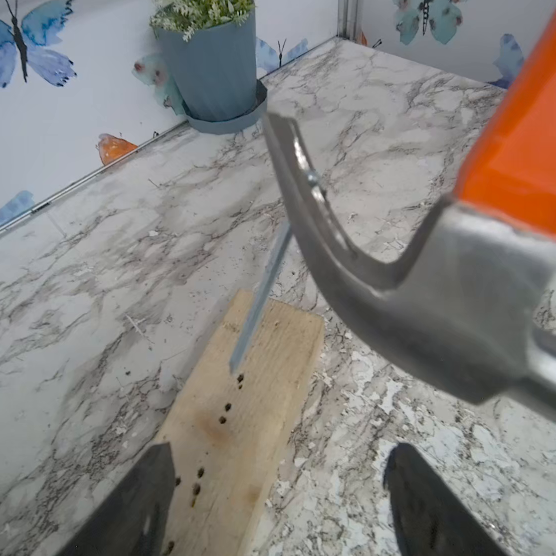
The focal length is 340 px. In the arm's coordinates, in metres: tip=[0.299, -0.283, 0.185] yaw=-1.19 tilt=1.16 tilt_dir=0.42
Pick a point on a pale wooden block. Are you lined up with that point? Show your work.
Pale wooden block: at (243, 417)
Spot straight below the gripper: (294, 519)
Gap right in the picture: about -0.032 m
Gap up in the picture: about 0.053 m
Picture right, in the arm's axes = (cos(yaw), sin(yaw)) = (cos(-1.19), sin(-1.19)) = (0.372, -0.928)
Picture up, in the arm's axes = (-sin(yaw), cos(yaw)) = (0.928, 0.372)
Move = gap right * picture right + gap up * picture up = -0.032 * (0.372, -0.928) + 0.053 * (0.928, 0.372) = (0.037, 0.049) m
Goal = tip + move = (0.299, -0.283) + (0.037, 0.049) = (0.336, -0.234) m
Distance to move = sqrt(0.037^2 + 0.049^2) = 0.061 m
Lined up (within 0.02 m)? 0.061 >= 0.02, so no
